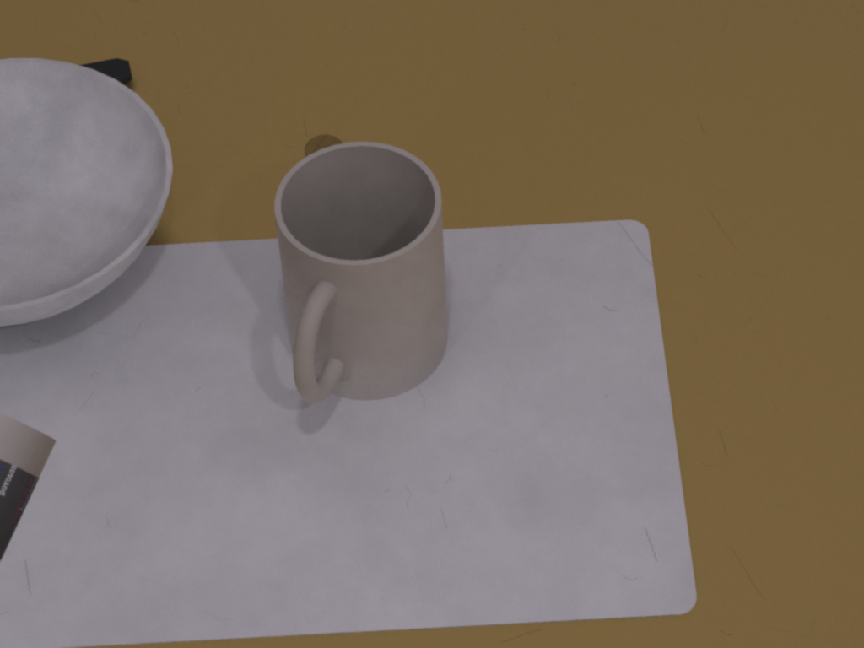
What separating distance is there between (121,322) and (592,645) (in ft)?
1.000

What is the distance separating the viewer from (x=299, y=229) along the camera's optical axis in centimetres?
119.3

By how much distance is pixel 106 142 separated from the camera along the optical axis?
4.232 feet

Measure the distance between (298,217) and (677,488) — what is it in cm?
22.7

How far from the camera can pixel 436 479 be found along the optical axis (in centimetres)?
117.1

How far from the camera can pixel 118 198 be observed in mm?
1279

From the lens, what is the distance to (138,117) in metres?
1.271

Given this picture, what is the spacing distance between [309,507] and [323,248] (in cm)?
13.8

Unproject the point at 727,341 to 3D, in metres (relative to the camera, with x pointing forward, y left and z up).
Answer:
(1.221, -0.149, -0.009)

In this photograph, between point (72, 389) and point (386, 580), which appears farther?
point (72, 389)

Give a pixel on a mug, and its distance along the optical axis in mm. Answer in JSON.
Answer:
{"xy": [369, 302], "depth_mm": 1146}

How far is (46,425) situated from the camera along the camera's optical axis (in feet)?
3.938

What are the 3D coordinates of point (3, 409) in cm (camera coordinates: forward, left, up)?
(120.8, 21.3, -4.3)

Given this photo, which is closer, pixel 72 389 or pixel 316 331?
pixel 316 331

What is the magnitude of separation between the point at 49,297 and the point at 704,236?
0.341m

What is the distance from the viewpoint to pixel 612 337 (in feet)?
4.017

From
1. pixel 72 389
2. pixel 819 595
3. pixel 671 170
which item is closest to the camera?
pixel 819 595

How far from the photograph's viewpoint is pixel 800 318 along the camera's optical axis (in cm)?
122.9
